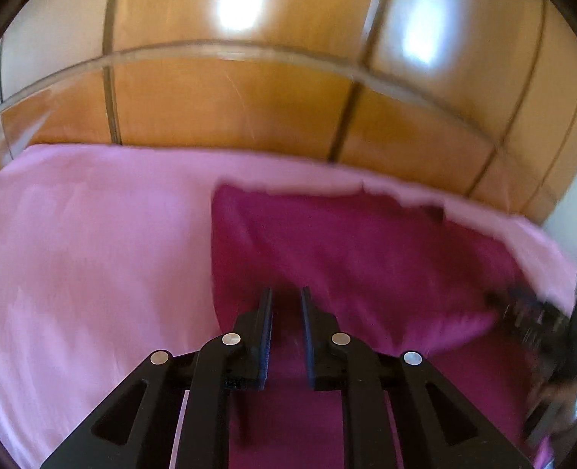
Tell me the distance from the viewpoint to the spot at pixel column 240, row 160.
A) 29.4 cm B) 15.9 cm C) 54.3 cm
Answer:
A
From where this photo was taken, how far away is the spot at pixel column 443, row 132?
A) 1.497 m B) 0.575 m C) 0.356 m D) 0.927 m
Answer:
C
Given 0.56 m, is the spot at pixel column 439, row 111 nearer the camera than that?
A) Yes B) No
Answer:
A
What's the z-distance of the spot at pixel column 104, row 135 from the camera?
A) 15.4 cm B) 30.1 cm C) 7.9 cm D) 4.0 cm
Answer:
B
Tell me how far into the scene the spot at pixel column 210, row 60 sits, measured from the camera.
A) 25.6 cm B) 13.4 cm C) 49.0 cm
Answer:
A
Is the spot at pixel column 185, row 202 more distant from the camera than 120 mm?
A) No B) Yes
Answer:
B
